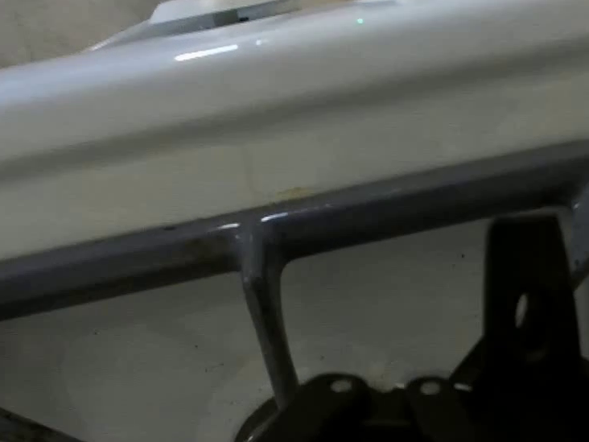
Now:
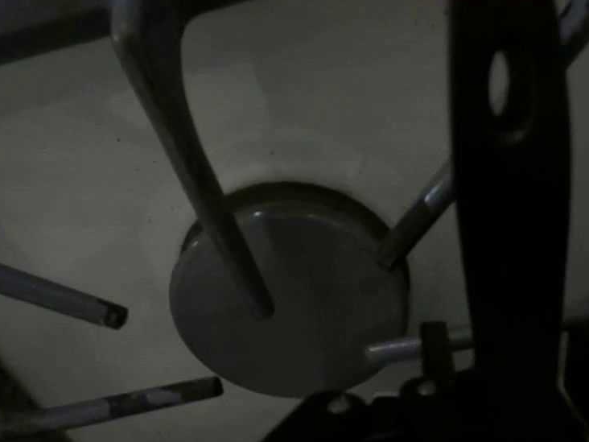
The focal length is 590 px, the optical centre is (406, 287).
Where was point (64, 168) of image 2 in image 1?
[149, 370]
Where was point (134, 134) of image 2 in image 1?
[213, 343]
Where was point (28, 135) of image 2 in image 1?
[126, 344]
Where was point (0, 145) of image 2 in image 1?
[101, 351]
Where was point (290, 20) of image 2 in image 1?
[351, 262]
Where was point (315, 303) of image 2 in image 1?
out of view
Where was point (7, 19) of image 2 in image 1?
[150, 262]
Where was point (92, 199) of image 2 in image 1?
[166, 396]
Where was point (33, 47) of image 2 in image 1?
[159, 280]
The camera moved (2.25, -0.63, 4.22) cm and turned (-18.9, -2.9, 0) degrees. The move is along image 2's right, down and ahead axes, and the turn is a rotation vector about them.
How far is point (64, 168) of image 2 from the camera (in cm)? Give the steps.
Match in image 1: (149, 370)
Lens distortion: small
Corrected for the turn = (149, 370) rotated by (18.9, 2.9, 0) degrees = (182, 174)
Disparity in x = 182 - 64 = 118 px
Pixels from centre = 182 - 406 = -224 px
Depth = (focal length * move right - pixels from centre * move ahead) / disparity = (590 * 2.25 - (-224) * 4.22) / 118 = (1327.5 - (-945.28)) / 118 = 2272.78 / 118 = 19.3 cm
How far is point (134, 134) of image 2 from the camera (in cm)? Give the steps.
Match in image 1: (213, 343)
Lens distortion: small
Corrected for the turn = (213, 343) rotated by (18.9, 2.9, 0) degrees = (242, 146)
Disparity in x = 242 - 134 = 108 px
Pixels from centre = 242 - 406 = -164 px
Depth = (focal length * move right - pixels from centre * move ahead) / disparity = (590 * 2.25 - (-164) * 4.22) / 108 = (1327.5 - (-692.08)) / 108 = 2019.58 / 108 = 18.7 cm
